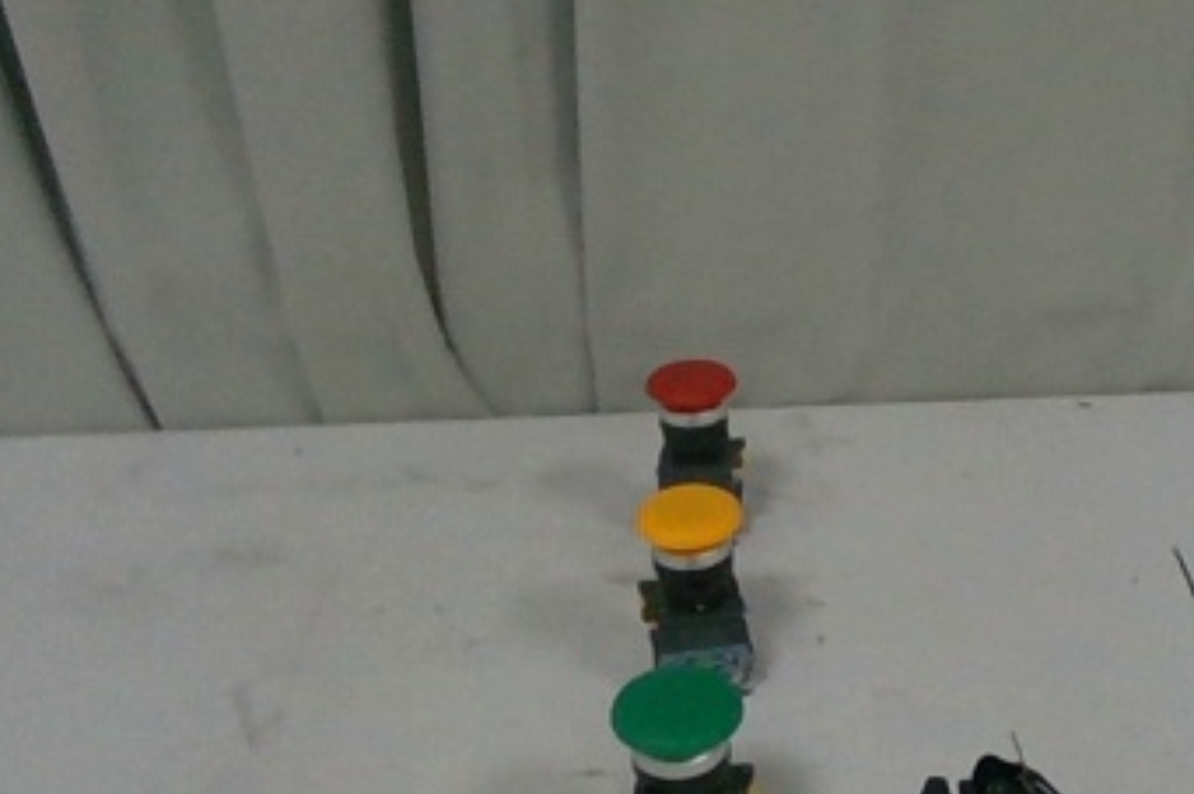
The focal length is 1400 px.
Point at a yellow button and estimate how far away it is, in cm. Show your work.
Location: (684, 519)
Endpoints: (639, 519), (740, 519)
Size in pixels = 740 − 639 = 101 px
Physical size ≈ 3.6 cm
Distance from the camera = focal length × physical size / size in pixels = 1400 × 3.6 / 101 = 49.9 cm
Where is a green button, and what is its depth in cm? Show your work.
Location: (670, 711)
Endpoints: (611, 713), (740, 713)
Size in pixels = 740 − 611 = 129 px
Physical size ≈ 3.7 cm
Distance from the camera = focal length × physical size / size in pixels = 1400 × 3.7 / 129 = 40.2 cm
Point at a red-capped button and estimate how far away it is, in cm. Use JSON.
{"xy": [684, 386], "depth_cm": 58.7}
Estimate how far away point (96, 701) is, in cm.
53.4
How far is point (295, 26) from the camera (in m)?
0.576
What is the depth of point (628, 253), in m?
0.651
